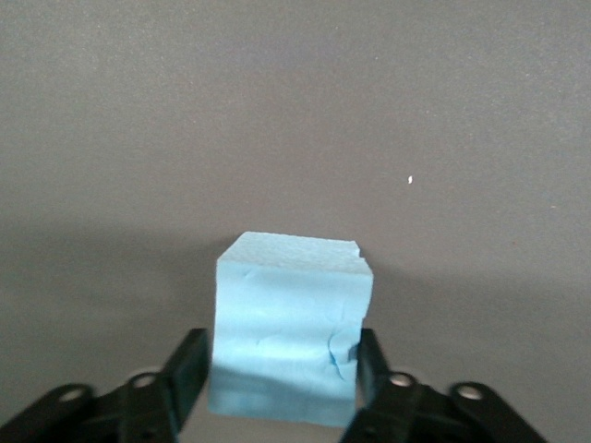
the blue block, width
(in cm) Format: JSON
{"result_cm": 5.5}
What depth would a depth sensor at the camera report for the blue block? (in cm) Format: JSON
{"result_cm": 13.5}
